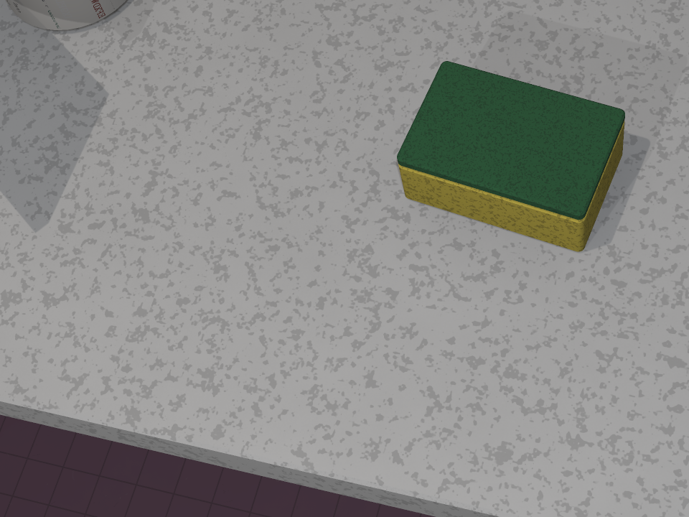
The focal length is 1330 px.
- the spot at column 456, row 189 depth value (inches): 26.0
- depth at the sponge at pixel column 512, row 154 (inches): 25.6
- distance the sponge at pixel column 512, row 154 to the spot at column 21, row 299 (inches): 10.5
- distance the spot at column 461, row 137 to the spot at column 122, row 57 (inches): 8.7
